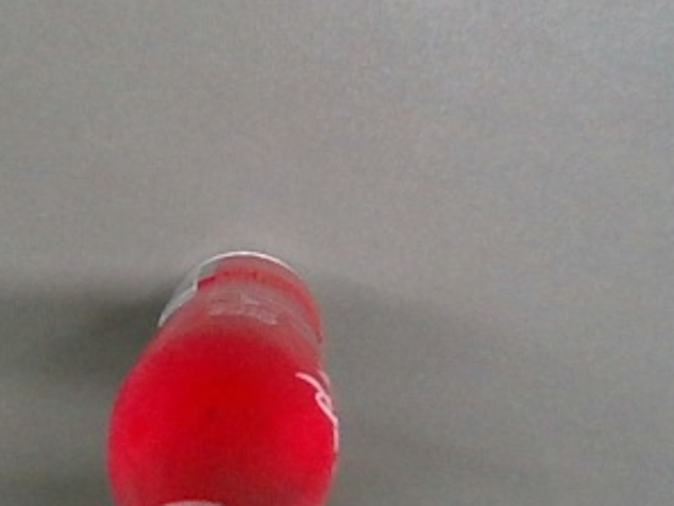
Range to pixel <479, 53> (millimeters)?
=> Looks like 284 mm.
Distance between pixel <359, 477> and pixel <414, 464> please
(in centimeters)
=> The distance is about 1.9 cm.
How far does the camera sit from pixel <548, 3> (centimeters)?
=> 28.3 cm from the camera.
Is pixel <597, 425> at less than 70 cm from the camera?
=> Yes
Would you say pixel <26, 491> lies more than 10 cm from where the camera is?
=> Yes
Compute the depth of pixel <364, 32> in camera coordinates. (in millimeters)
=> It's roughly 279 mm from the lens.
